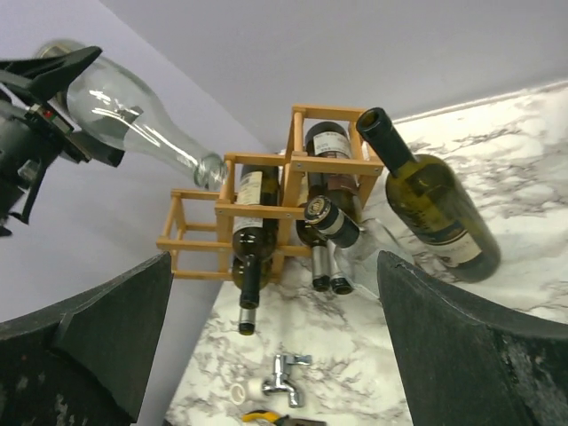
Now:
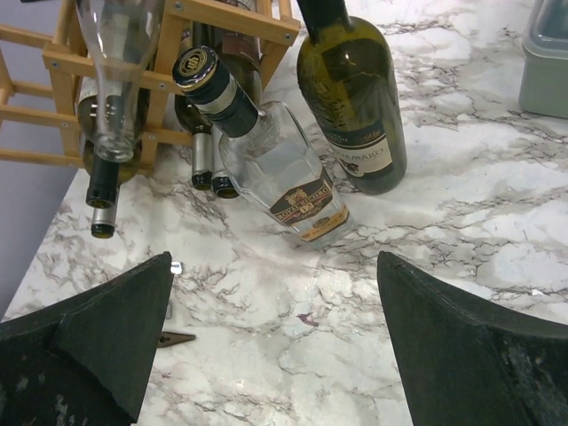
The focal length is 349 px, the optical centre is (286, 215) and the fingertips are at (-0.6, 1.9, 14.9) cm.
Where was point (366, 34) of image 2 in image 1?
[431, 161]
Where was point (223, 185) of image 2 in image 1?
[339, 284]
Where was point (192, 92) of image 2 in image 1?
[317, 224]
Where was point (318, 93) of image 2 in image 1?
[403, 208]
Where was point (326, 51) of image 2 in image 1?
[404, 180]
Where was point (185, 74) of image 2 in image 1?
[312, 214]
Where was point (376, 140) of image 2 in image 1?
[460, 235]
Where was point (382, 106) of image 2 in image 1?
[458, 208]
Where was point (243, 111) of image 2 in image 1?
[349, 229]
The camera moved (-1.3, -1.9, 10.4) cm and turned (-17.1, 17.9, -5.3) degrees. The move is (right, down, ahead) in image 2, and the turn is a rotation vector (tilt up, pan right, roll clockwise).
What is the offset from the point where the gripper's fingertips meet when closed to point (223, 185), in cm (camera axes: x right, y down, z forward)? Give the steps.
Match in image 1: (339, 284)
Lens distortion: small
Corrected for the turn = (339, 284) rotated by (17.1, -17.9, 5.3) degrees = (227, 178)
Parallax in y = 178 − 185 = -7 px, too small to triangulate
Depth ≈ 30.6 cm
Right of the camera = (x − centre x) × depth / focal length = (223 − 286) × 30.6 / 349 = -5.5 cm
Down from the camera = (y − centre y) × depth / focal length = (185 − 215) × 30.6 / 349 = -2.6 cm
From the fingertips = (right, down, depth) − fingertips = (-5.5, -2.6, 30.6) − (-0.6, 1.9, 14.9) = (-4.9, -4.5, 15.7) cm
Between the fingers? no
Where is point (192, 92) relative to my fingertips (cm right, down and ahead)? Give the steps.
Match in image 1: (317, 224)
Lens distortion: small
Corrected for the turn = (317, 224) rotated by (17.1, -17.9, 5.3) degrees = (209, 113)
Parallax in y = 113 − 92 = 21 px
Pixels from centre = 113 − 215 = -102 px
Depth = (focal length × move down − pixels from centre × move ahead) / parallax = (349 × (-1.9) − (-102) × 10.4) / 21 = (-663.1 − (-1060.8)) / 21 = 397.7 / 21 = 18.9 cm
Right of the camera = (x − centre x) × depth / focal length = (192 − 286) × 18.9 / 349 = -5.1 cm
Down from the camera = (y − centre y) × depth / focal length = (92 − 215) × 18.9 / 349 = -6.7 cm
From the fingertips = (right, down, depth) − fingertips = (-5.1, -6.7, 18.9) − (-0.6, 1.9, 14.9) = (-4.5, -8.6, 4.0) cm
Between the fingers? no
